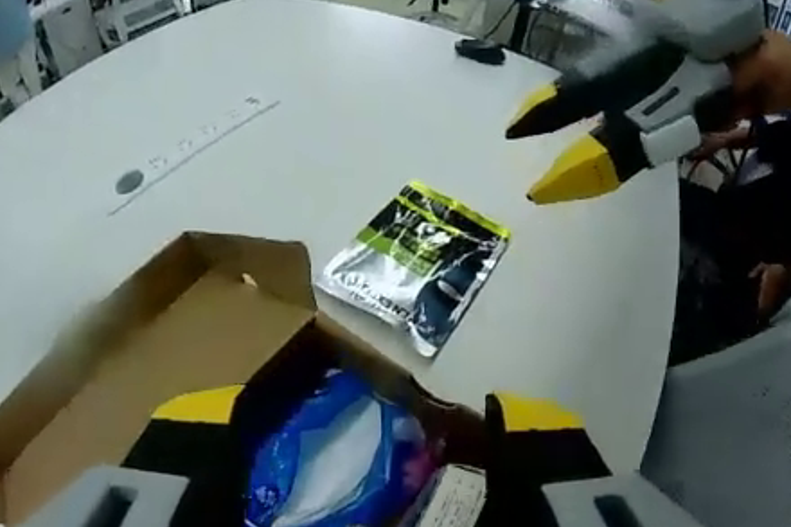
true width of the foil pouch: 120 millimetres
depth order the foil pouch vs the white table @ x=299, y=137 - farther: The white table
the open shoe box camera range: 211 millimetres
